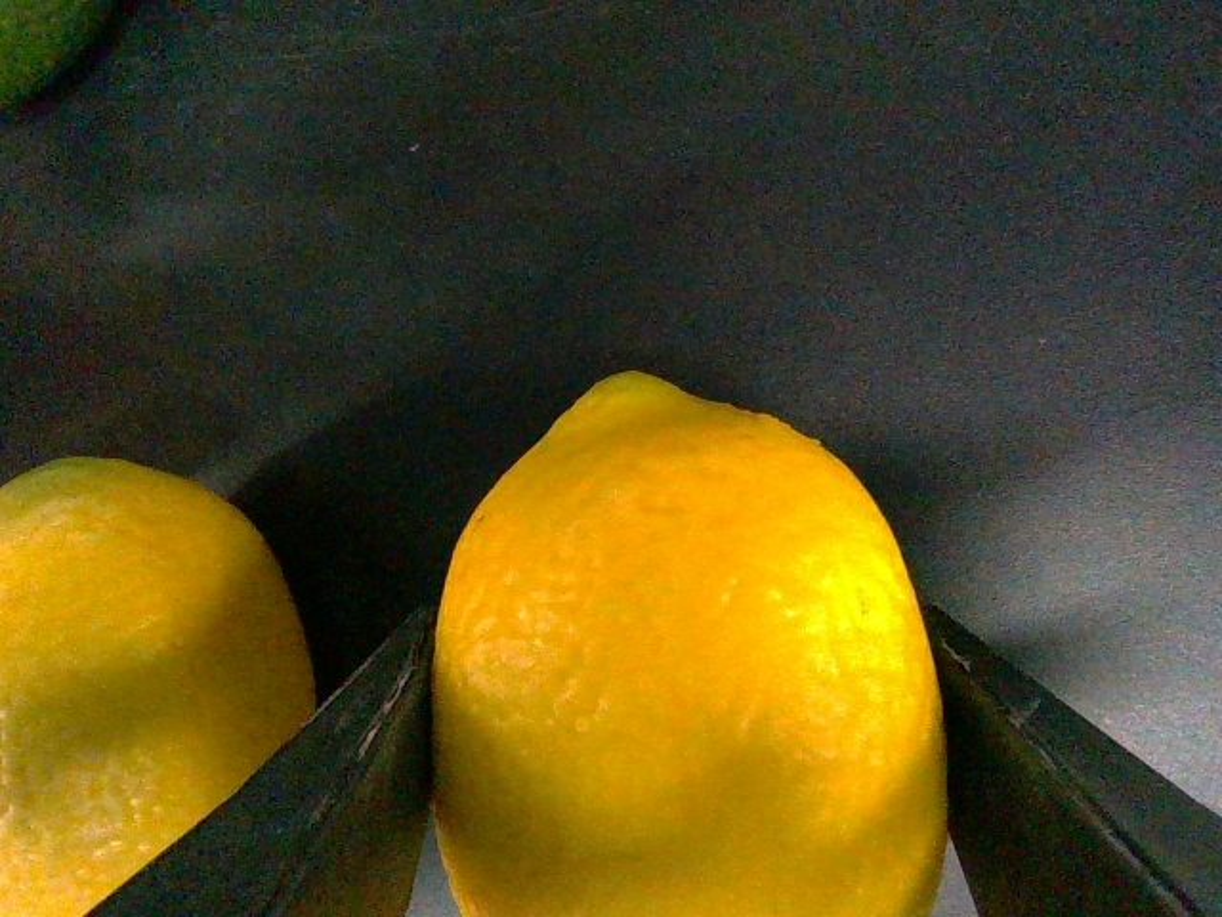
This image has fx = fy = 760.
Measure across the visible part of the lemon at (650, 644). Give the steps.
True span ≈ 5.3 cm
Edge pixels: (438, 644), (927, 644)
Apparent span = 927 - 438 = 489 px
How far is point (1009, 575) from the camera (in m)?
0.12
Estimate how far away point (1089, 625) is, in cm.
12.0
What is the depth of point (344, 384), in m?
0.15
